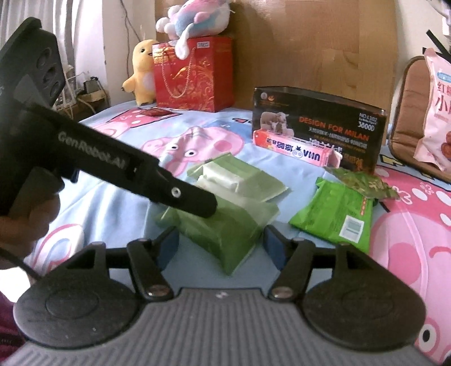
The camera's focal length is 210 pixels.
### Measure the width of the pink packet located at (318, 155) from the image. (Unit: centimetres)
I'd put it at 2.6 cm.

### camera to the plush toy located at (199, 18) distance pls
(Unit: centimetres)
The camera is 36.5 cm from the plush toy located at (199, 18).

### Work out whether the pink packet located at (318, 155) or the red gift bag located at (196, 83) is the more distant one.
I'd go with the red gift bag.

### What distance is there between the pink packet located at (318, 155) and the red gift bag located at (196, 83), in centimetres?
Close to 37.0 cm.

